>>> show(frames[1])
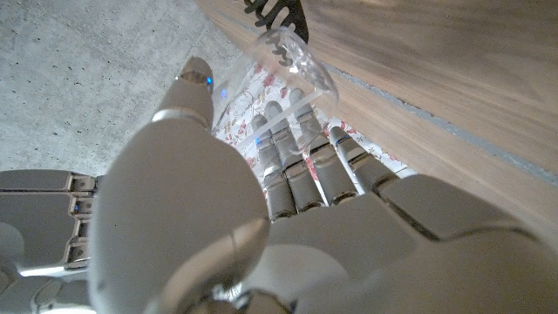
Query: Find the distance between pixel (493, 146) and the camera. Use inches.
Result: Approx. 6.6 inches
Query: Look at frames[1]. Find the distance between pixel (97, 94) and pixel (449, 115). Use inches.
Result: Approx. 35.0 inches
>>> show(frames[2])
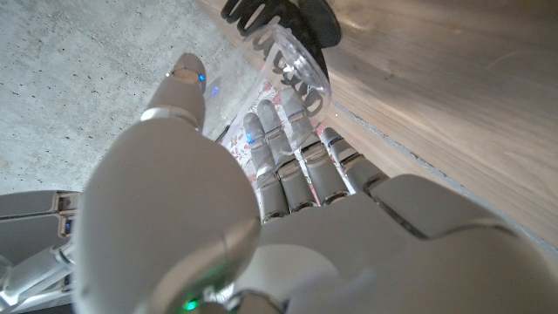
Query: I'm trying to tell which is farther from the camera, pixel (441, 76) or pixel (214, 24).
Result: Pixel (214, 24)
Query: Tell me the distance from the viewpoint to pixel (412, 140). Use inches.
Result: Approx. 7.6 inches
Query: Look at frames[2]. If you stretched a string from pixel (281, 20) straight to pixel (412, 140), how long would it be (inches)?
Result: Approx. 6.3 inches
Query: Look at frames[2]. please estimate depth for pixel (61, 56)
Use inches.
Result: Approx. 21.2 inches
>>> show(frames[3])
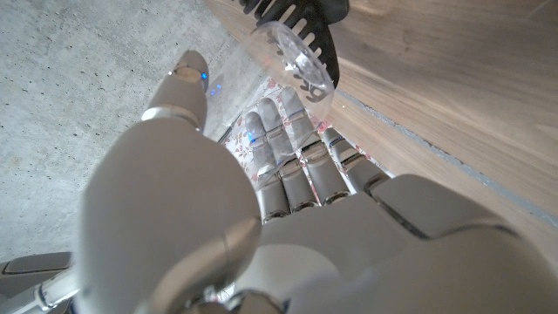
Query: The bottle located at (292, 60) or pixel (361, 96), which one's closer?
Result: The bottle located at (292, 60)
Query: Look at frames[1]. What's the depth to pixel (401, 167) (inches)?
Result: Approx. 17.4 inches
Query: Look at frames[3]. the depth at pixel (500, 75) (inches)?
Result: Approx. 3.7 inches
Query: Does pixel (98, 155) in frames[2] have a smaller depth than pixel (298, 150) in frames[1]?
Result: No
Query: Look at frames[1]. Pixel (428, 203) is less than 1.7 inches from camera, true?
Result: No
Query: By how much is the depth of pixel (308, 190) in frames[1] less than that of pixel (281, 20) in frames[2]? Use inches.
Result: 0.8 inches
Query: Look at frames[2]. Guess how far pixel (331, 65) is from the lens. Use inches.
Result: Approx. 8.0 inches
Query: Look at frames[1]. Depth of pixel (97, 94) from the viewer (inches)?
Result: Approx. 25.1 inches
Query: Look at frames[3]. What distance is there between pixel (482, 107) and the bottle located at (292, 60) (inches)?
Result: Approx. 4.6 inches
